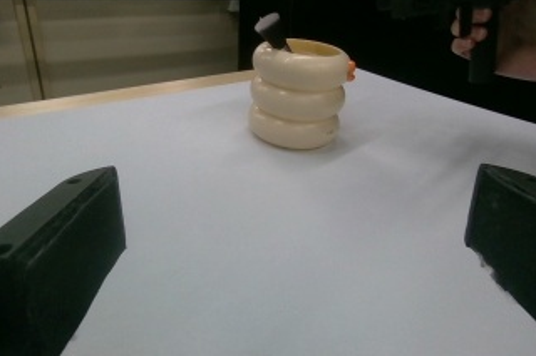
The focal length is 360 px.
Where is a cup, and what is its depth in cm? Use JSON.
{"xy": [304, 76], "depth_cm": 34.3}
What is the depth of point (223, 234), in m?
0.259
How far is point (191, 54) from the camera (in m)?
1.809
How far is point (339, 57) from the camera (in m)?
0.356
